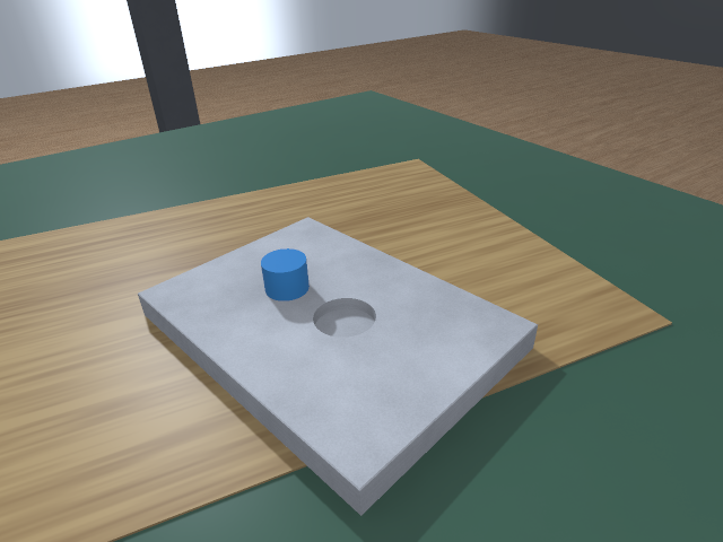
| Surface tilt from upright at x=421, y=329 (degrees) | 90 |
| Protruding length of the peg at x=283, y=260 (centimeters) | 2 |
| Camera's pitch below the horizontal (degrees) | 33 |
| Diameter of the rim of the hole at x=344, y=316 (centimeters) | 3 |
